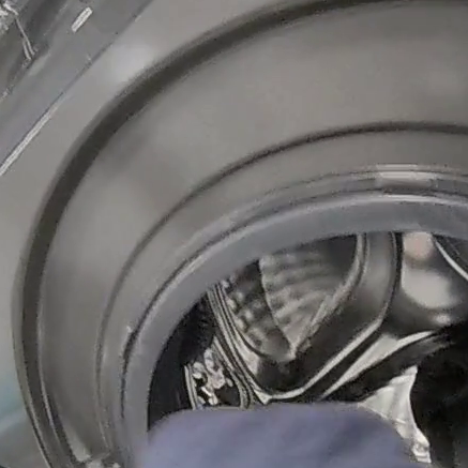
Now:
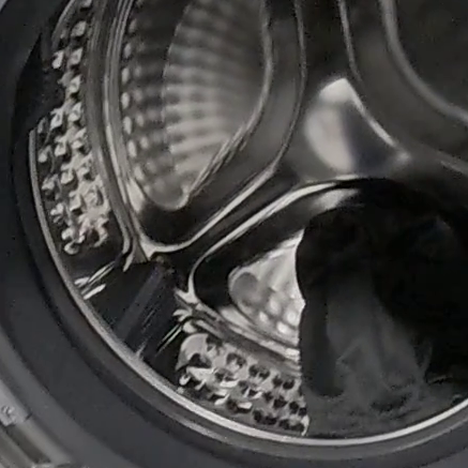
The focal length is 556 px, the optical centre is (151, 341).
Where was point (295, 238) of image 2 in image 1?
[405, 376]
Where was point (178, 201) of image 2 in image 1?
[287, 354]
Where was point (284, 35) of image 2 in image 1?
hidden
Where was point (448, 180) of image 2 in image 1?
out of view
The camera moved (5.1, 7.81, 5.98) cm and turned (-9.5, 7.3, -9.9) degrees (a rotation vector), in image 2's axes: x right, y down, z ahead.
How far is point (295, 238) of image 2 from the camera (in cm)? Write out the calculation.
Match in image 1: (405, 376)
Lens distortion: too large to triangulate
Depth by eye ≈ 49.9 cm
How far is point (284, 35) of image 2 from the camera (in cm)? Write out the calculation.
Match in image 1: hidden, so can't triangulate
Depth by eye ≈ 41.2 cm
